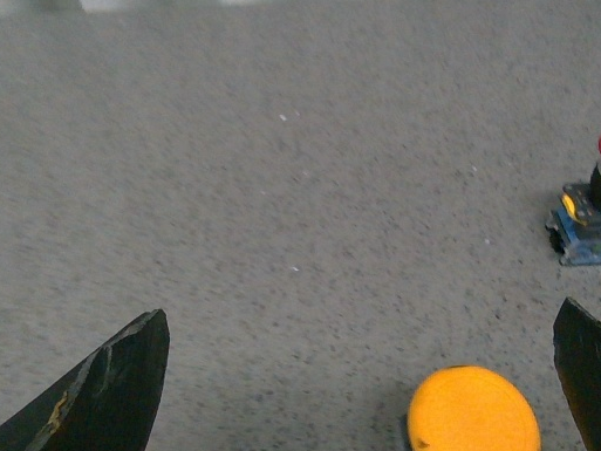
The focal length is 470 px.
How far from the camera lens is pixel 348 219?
285 millimetres

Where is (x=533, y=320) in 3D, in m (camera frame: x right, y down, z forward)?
(0.120, 0.049, 0.237)

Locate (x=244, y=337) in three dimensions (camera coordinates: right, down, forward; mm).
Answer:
(-28, 57, 238)

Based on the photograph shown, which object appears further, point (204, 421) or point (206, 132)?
point (206, 132)

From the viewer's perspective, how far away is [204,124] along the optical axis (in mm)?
350

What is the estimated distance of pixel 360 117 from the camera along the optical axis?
1.140 feet

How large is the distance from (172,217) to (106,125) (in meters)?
0.12

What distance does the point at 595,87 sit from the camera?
36.0cm

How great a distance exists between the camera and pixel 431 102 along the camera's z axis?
1.168 feet

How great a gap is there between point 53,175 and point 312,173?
0.18 meters

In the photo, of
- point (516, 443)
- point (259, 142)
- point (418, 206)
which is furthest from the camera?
point (259, 142)

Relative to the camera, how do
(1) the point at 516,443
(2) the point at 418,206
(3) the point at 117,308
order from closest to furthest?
(1) the point at 516,443 → (3) the point at 117,308 → (2) the point at 418,206

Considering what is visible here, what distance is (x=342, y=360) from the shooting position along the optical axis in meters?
0.23

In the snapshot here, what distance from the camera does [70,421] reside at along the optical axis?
0.07m

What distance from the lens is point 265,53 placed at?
0.41 m

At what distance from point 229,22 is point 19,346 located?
0.34 metres

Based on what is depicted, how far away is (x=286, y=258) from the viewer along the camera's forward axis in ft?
0.88

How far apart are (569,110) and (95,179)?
34.5 centimetres

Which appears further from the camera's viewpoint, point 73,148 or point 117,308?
point 73,148

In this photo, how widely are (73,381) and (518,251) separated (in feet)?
0.81

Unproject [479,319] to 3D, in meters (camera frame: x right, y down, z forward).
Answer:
(0.092, 0.048, 0.238)

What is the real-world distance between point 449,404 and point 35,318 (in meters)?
0.22
